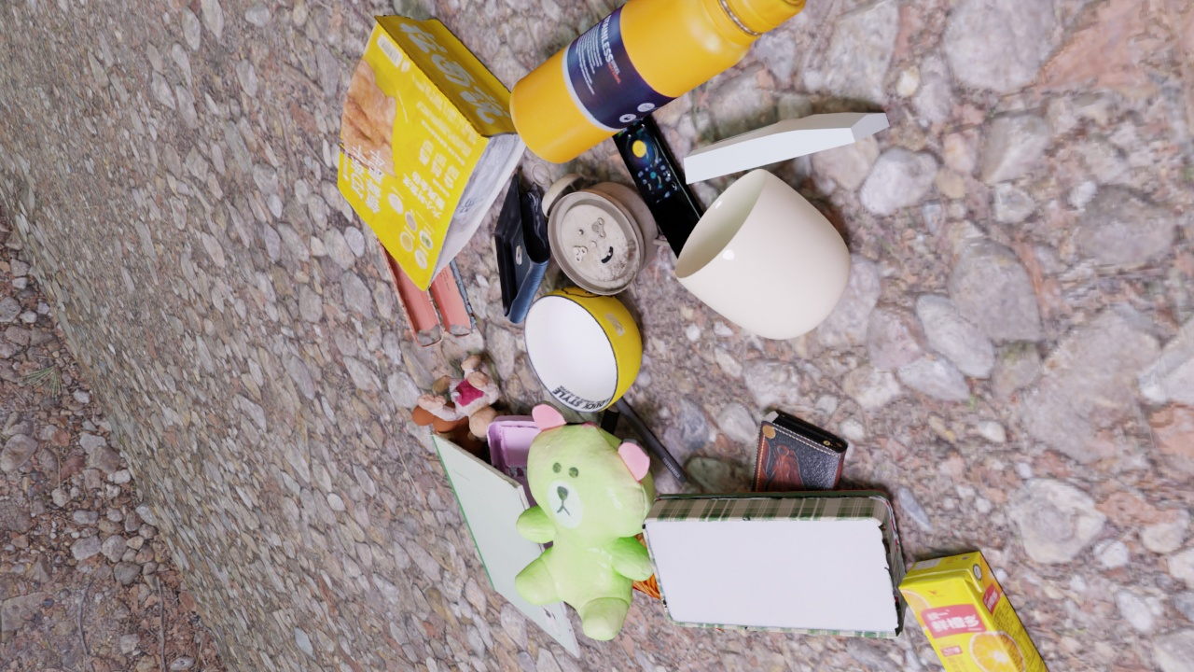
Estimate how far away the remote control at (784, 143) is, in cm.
59.5
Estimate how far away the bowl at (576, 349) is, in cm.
79.1
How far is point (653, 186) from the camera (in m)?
0.68
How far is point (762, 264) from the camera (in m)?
0.57
